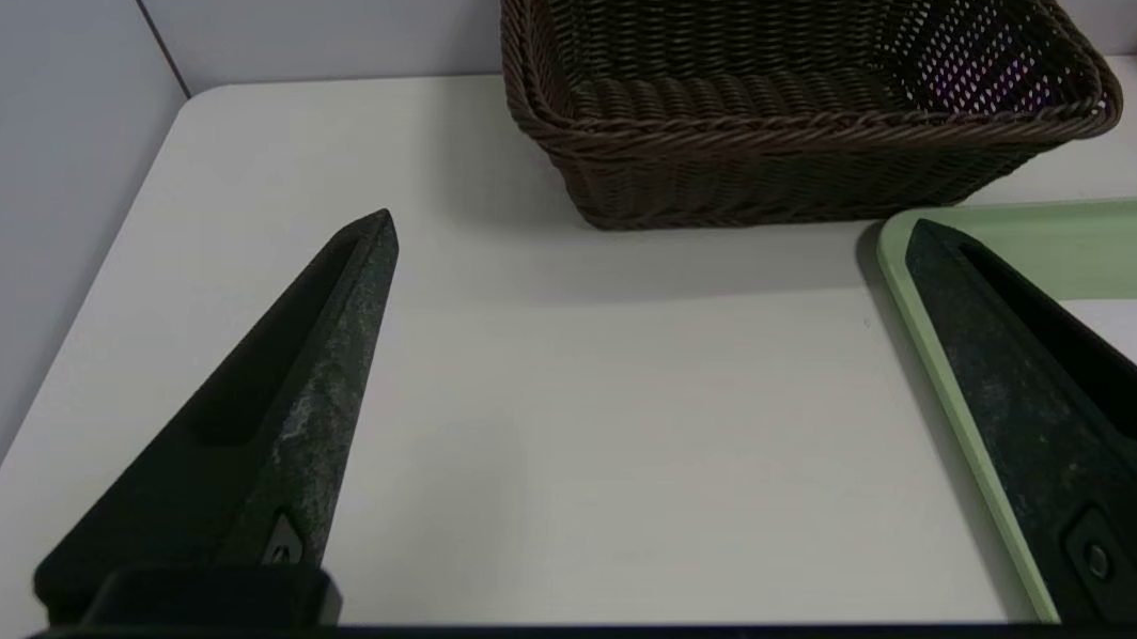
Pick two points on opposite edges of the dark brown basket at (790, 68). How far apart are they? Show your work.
Physical span ~ 29.2 cm
Edge pixels: (505, 76), (1103, 61)
Span in the image = sqrt((1103 - 505)**2 + (76 - 61)**2) = 598 px
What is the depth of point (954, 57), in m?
0.43
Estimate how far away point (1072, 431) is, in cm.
8.0
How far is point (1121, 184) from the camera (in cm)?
43.0
